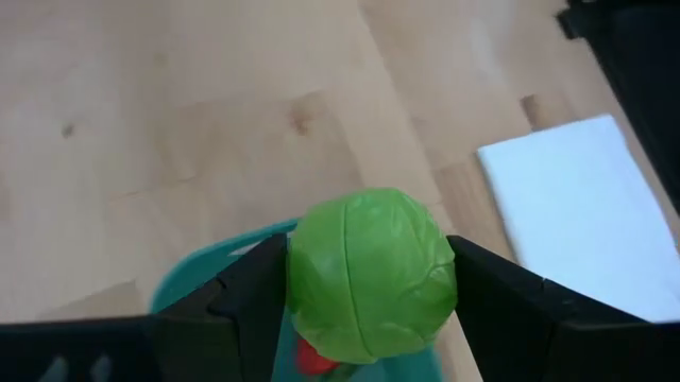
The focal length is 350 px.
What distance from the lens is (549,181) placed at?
0.793 feet

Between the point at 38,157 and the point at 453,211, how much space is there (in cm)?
24.6

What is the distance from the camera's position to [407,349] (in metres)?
0.10

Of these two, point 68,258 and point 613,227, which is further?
point 613,227

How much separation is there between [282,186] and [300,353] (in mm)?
94

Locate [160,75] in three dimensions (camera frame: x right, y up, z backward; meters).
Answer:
(-0.112, 0.073, -0.211)

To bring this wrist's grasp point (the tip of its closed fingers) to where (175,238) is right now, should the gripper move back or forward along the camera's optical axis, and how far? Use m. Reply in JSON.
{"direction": "forward", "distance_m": 0.082}

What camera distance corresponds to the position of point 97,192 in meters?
0.19

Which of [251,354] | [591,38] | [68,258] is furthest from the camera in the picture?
[591,38]

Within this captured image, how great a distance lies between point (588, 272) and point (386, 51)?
207mm

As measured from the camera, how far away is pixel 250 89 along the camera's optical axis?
0.722 ft

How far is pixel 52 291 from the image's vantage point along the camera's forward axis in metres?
0.17

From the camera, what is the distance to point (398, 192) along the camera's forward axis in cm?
10.7

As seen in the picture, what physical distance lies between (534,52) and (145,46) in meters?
0.29

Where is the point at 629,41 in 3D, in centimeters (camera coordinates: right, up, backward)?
(24.6, 13.1, -29.3)

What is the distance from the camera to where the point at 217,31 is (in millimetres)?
225

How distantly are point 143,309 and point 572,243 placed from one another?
0.883ft

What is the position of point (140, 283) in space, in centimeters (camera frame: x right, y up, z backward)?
(-10.8, -4.8, -18.3)

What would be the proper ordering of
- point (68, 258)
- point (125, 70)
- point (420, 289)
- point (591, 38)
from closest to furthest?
point (420, 289)
point (68, 258)
point (125, 70)
point (591, 38)

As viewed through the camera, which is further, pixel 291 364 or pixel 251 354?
pixel 291 364

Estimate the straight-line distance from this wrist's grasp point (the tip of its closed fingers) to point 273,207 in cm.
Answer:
10.9

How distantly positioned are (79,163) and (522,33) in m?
0.33

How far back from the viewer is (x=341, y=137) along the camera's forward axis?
224 mm

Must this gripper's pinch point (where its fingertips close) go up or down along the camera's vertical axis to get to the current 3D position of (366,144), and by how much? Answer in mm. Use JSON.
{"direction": "up", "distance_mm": 52}

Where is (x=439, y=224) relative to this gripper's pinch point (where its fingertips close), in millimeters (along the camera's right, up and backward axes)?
(53, -1, -114)

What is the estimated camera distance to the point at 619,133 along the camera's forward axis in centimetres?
26.5

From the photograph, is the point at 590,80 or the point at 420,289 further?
the point at 590,80
